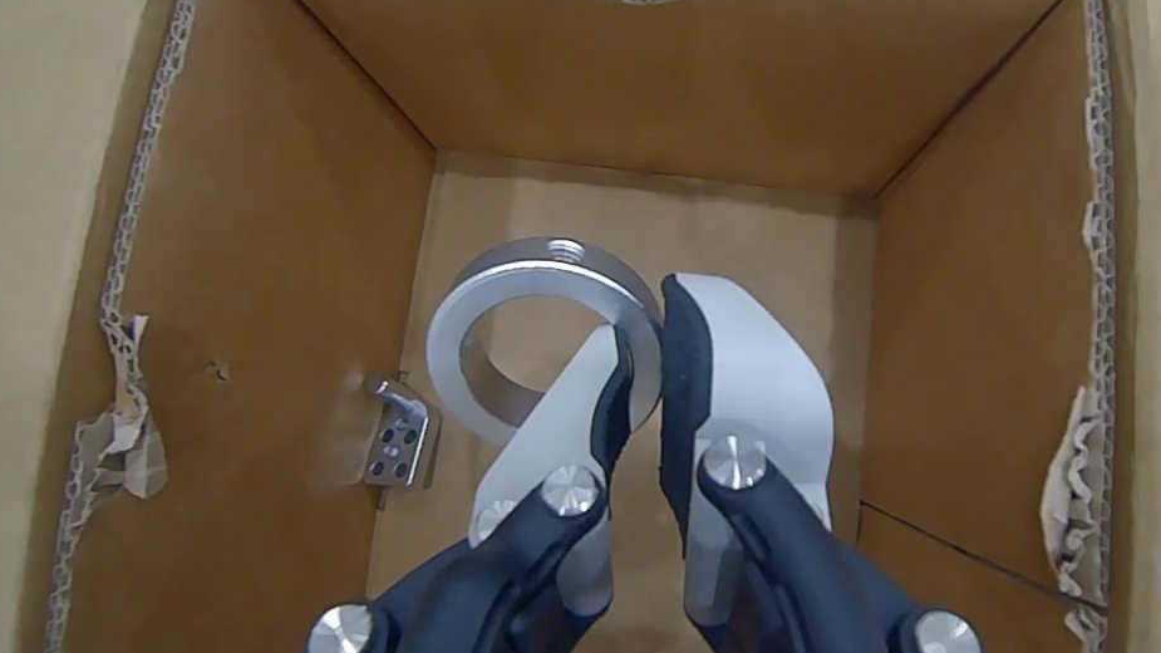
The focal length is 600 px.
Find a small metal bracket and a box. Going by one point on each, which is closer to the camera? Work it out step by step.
Small metal bracket: at (399, 440), depth: about 26.3 cm
Box: at (636, 77), depth: about 20.6 cm
Depths: 20.6 < 26.3
Closer to the camera: box
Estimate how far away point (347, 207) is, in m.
0.226
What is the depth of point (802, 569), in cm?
7.4
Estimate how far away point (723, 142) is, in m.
0.245
